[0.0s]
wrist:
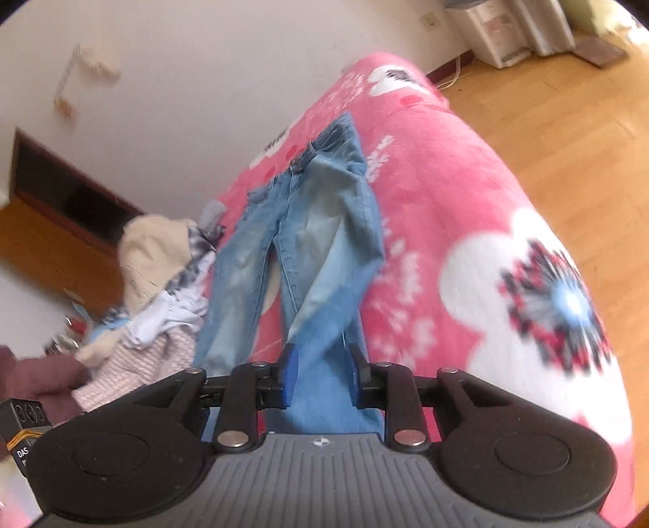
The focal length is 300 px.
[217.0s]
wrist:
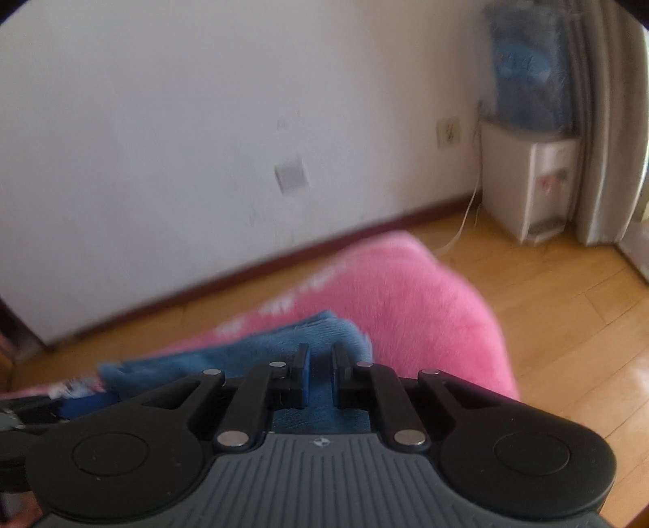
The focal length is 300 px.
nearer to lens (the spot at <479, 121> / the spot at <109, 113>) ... the spot at <109, 113>
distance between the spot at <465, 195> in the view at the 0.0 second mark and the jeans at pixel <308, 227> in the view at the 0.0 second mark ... 242 millimetres
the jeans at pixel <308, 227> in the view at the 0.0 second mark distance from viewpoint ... 462 millimetres
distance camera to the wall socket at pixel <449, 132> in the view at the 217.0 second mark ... 772 millimetres
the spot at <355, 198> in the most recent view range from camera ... 908 millimetres
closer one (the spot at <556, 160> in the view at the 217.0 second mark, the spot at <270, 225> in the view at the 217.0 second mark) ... the spot at <556, 160> in the view at the 217.0 second mark
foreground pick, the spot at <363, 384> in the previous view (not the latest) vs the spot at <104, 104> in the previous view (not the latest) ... the spot at <363, 384> in the previous view (not the latest)
